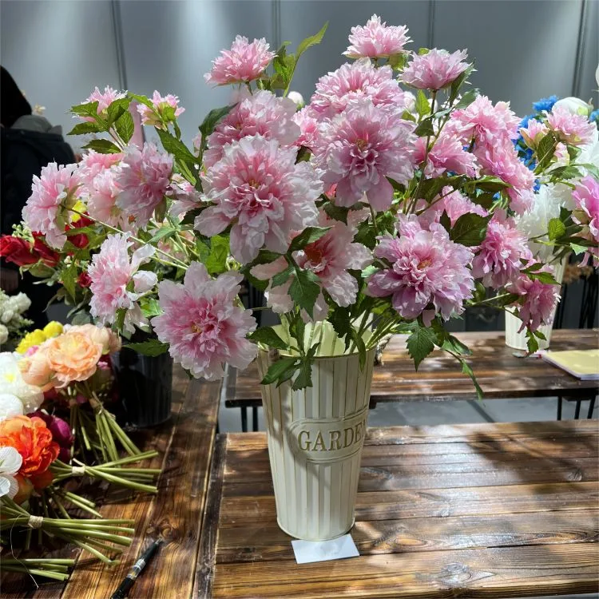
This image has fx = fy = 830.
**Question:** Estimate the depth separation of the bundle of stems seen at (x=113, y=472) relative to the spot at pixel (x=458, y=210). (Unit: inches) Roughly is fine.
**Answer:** 13 inches

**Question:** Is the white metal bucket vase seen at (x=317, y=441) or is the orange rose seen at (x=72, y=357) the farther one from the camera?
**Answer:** the orange rose

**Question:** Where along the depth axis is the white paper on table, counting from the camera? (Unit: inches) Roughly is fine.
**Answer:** 45 inches

